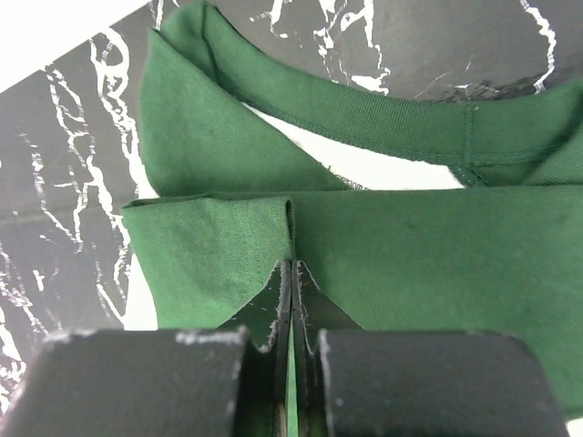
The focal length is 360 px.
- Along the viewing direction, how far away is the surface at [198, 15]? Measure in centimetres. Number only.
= 17.3
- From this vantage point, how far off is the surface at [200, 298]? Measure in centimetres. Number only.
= 17.6
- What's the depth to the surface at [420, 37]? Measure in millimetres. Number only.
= 140
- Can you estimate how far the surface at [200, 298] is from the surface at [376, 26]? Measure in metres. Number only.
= 0.146
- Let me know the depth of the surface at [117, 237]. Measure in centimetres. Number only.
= 22.3
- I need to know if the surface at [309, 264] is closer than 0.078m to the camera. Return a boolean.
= False
